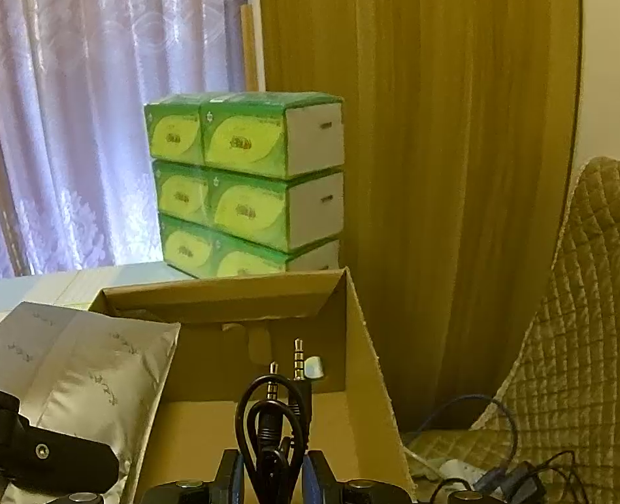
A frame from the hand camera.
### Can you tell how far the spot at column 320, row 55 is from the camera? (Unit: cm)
It's roughly 64.7 cm from the lens.

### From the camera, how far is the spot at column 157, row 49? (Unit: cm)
It's about 136.5 cm away.

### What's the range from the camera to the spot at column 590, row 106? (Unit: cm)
67.9 cm, roughly.

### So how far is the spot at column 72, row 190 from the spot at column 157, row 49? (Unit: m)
That's roughly 0.544 m.

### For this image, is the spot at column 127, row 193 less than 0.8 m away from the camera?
No

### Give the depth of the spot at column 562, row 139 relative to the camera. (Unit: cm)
The camera is 73.3 cm from the spot at column 562, row 139.

